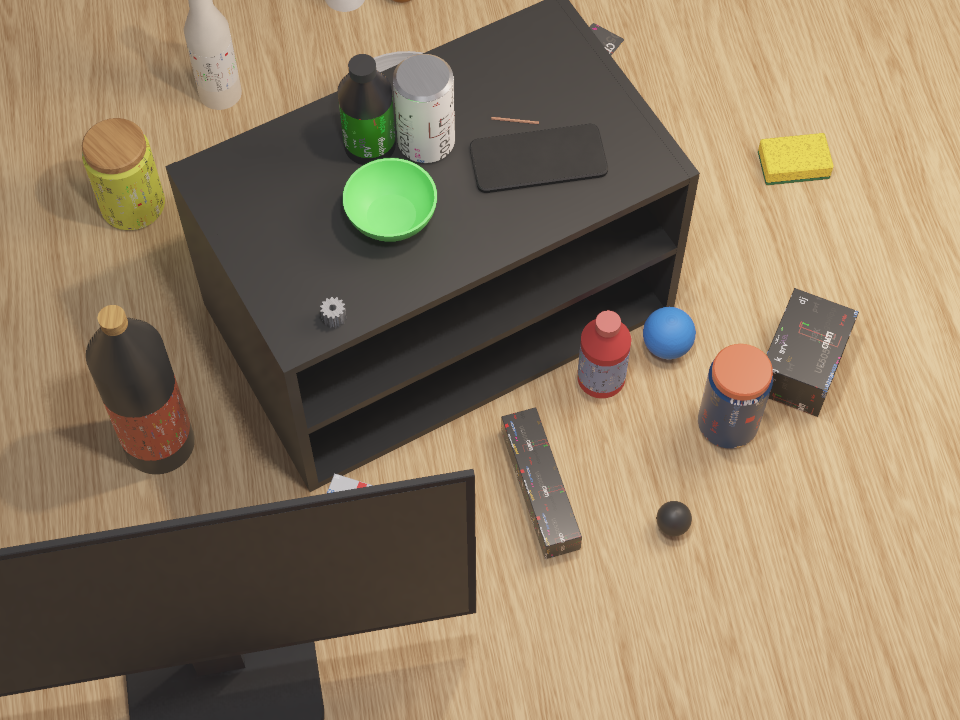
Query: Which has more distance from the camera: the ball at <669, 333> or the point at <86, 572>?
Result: ball at <669, 333>
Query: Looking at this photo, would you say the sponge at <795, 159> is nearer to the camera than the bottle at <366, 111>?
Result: Nope.
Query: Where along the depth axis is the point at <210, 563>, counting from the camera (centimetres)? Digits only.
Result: 167
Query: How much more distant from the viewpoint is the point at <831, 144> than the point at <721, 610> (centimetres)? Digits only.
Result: 32
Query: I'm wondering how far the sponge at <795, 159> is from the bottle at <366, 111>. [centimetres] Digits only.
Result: 70
